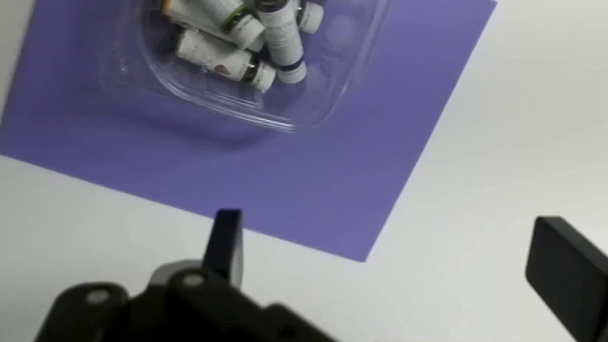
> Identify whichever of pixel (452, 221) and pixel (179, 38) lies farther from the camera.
Pixel (452, 221).
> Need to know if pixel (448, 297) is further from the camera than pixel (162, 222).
Yes.
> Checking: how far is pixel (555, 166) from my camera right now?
21 inches.
